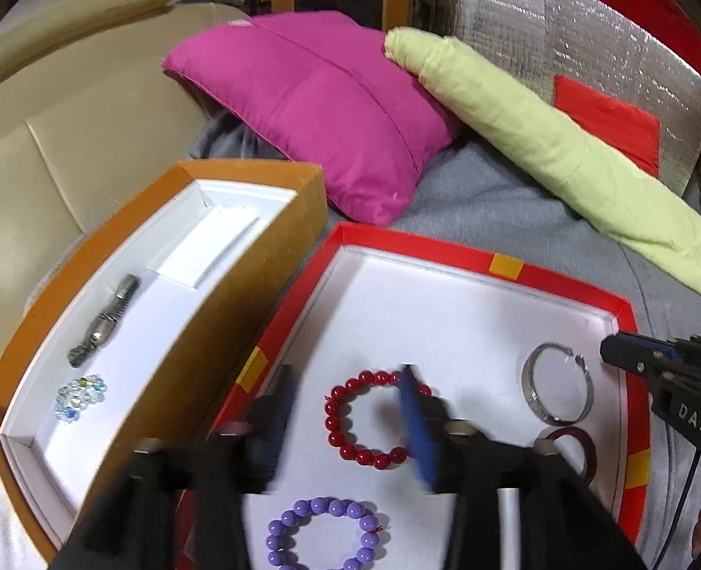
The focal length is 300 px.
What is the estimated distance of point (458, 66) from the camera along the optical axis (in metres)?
0.271

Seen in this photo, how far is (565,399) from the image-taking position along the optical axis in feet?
0.494

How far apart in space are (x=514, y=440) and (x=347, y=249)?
192mm

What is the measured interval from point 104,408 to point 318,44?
44.1cm

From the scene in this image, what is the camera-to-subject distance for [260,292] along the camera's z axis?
0.644 ft

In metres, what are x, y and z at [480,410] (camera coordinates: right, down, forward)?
(0.079, 0.075, 0.155)

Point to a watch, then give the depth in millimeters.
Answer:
(104, 323), 193 millimeters

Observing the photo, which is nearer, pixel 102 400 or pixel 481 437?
pixel 481 437

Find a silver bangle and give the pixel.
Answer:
(531, 391)

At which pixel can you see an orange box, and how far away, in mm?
(229, 313), 170 mm

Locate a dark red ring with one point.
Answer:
[586, 449]

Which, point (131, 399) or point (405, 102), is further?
point (405, 102)

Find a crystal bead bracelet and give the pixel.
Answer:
(80,398)

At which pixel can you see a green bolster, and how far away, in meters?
(562,159), 0.288 meters

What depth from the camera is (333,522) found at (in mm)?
116

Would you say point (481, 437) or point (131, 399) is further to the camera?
point (131, 399)

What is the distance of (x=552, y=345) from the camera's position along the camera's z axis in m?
0.178

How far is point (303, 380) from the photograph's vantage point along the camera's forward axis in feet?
0.575

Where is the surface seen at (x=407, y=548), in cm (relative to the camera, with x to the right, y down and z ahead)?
(3.1, 13.4, 10.5)

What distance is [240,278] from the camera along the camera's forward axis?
17.3 centimetres

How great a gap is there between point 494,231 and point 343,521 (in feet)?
0.944

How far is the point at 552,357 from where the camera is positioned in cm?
17.3

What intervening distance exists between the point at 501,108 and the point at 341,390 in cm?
35.9
